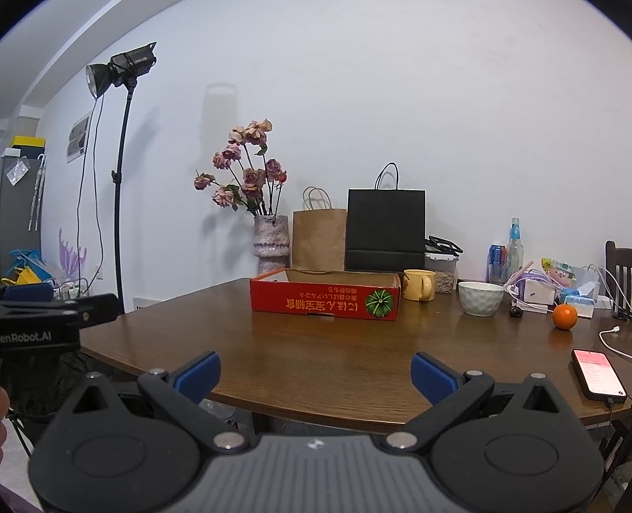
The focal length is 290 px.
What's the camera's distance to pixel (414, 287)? Estimated at 0.766 m.
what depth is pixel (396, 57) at The depth is 0.862 m.
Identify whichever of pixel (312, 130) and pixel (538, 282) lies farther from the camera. Pixel (312, 130), it's more distant.
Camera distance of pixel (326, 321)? The camera is 0.583 m from pixel (326, 321).
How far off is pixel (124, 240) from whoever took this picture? Maybe 1.371 m.
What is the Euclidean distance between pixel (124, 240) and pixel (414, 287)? 1.490 m
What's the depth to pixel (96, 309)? Maybe 0.138 m.
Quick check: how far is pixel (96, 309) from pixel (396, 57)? Estimated: 1.235 m.
